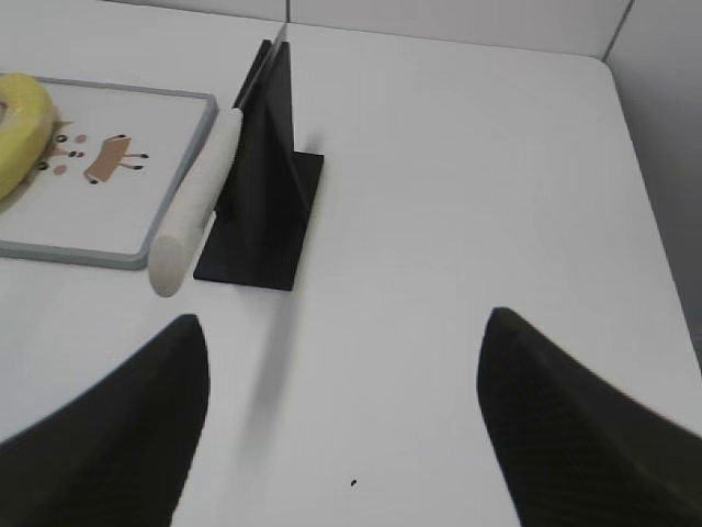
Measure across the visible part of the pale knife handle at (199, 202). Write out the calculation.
True size ≈ 1.9 cm
Edges: (177, 192), (213, 208)
Size in pixels = √((213 − 177)² + (208 − 192)²) = 39 px
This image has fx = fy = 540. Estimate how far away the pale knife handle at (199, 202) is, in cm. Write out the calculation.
Depth = focal length × true size / size in pixels = 540 × 1.9 / 39 = 26.3 cm
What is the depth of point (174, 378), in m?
0.10
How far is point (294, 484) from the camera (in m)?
0.33
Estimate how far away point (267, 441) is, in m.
0.34
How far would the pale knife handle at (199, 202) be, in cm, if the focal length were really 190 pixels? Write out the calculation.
Depth = focal length × true size / size in pixels = 190 × 1.9 / 39 = 9.3 cm
